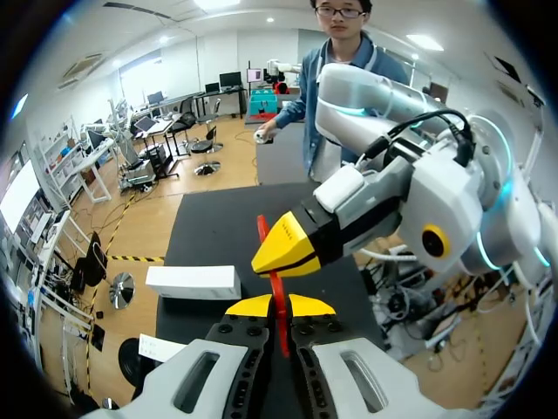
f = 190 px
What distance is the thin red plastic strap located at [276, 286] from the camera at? ~0.4 feet
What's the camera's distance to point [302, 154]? ~6.0 feet
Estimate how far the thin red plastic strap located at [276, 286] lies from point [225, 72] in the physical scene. ~17.3 feet
